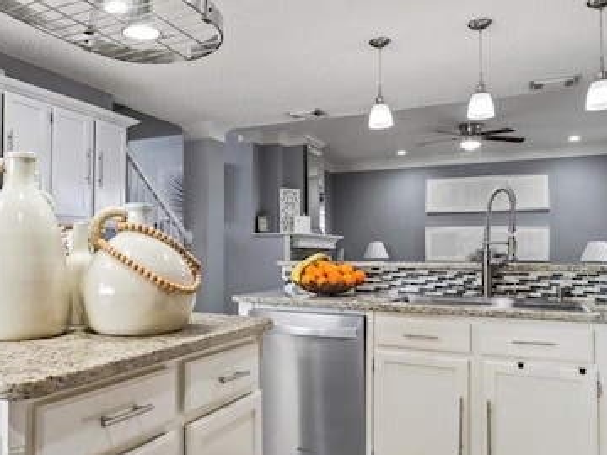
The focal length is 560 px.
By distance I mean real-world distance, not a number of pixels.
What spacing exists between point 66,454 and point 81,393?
107 mm

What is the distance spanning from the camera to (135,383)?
1.13m

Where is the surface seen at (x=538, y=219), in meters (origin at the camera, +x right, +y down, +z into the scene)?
(3.22, -0.10, 8.26)

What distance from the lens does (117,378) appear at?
3.54ft

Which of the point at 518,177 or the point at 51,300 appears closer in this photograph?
the point at 51,300

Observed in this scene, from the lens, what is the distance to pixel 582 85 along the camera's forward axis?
454 cm

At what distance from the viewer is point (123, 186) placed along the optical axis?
4093 mm

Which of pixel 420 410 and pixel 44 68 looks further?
pixel 44 68

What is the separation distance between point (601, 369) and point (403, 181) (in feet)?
21.7

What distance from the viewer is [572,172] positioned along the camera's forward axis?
8120mm

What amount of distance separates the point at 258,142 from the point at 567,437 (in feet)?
16.3

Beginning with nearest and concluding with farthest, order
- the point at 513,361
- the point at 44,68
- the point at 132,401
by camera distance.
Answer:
the point at 132,401
the point at 513,361
the point at 44,68

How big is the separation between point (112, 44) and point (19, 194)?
600mm

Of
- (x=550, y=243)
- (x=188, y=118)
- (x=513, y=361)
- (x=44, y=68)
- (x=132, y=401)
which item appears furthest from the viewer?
(x=550, y=243)

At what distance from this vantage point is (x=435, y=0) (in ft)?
9.29

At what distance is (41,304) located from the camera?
1.19 metres

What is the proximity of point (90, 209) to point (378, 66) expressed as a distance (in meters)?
2.18

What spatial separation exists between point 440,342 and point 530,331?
0.36 metres

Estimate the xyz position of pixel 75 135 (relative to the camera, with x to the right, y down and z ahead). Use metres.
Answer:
(-1.54, -0.62, 3.62)

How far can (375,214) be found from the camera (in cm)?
900

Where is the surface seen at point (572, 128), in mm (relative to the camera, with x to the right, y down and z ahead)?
(3031, -1122, 6852)

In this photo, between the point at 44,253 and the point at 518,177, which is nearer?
the point at 44,253

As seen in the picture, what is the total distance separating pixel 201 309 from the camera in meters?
5.37
